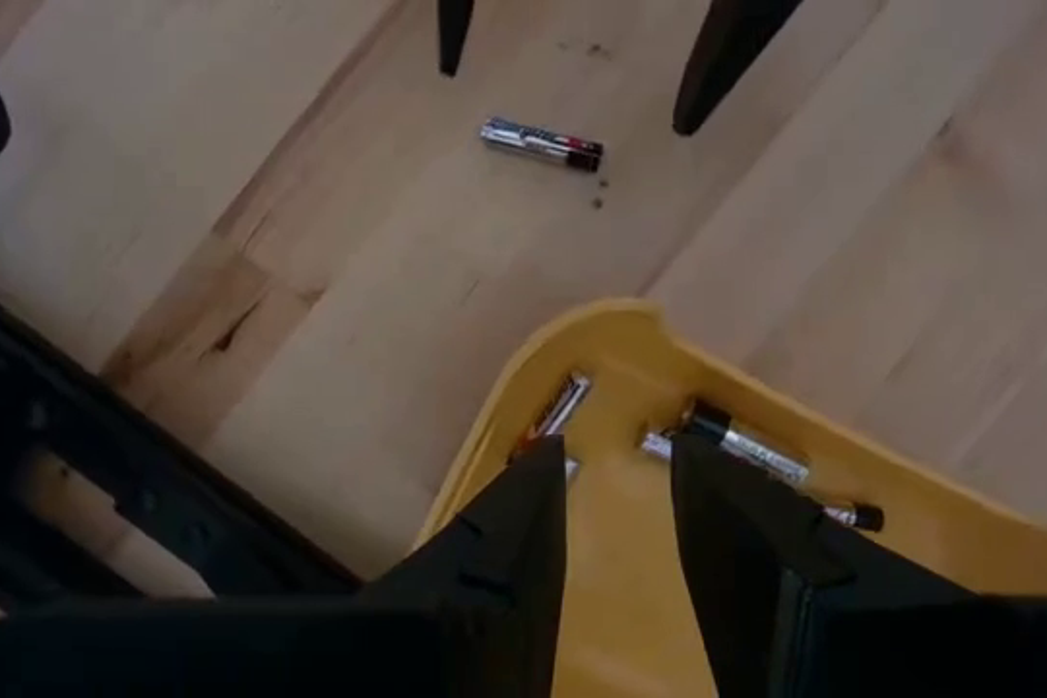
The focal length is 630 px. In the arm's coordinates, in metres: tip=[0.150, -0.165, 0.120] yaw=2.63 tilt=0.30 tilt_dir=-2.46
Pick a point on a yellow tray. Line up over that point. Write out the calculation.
Yellow tray: pixel (629, 640)
Where the gripper would land: (545, 383)
Error right in the picture ≈ 0.032 m
Error up in the picture ≈ -0.101 m
Picture right, in the arm's axes = (cos(yaw), sin(yaw)) = (cos(2.63), sin(2.63)) = (-0.872, 0.490)
Picture up, in the arm's axes = (-sin(yaw), cos(yaw)) = (-0.490, -0.872)
Move = error right * picture right + error up * picture up = 0.032 * (-0.872, 0.490) + (-0.101) * (-0.490, -0.872) = (0.022, 0.104) m
New position = tip + move = (0.150, -0.165) + (0.022, 0.104) = (0.172, -0.061) m
Distance to move = sqrt(0.022^2 + 0.104^2) = 0.106 m
Lined up already (within 0.02 m)? 0.106 >= 0.02, so no
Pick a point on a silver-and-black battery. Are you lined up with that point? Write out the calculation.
Silver-and-black battery: pixel (576, 154)
Where the gripper would land: (545, 383)
Error right in the picture ≈ 0.012 m
Error up in the picture ≈ 0.083 m
Picture right, in the arm's axes = (cos(yaw), sin(yaw)) = (cos(2.63), sin(2.63)) = (-0.872, 0.490)
Picture up, in the arm's axes = (-sin(yaw), cos(yaw)) = (-0.490, -0.872)
Move = error right * picture right + error up * picture up = 0.012 * (-0.872, 0.490) + 0.083 * (-0.490, -0.872) = (-0.051, -0.066) m
New position = tip + move = (0.150, -0.165) + (-0.051, -0.066) = (0.099, -0.231) m
Distance to move = sqrt((-0.051)^2 + (-0.066)^2) = 0.083 m
Lined up (within 0.02 m)? 0.083 >= 0.02, so no
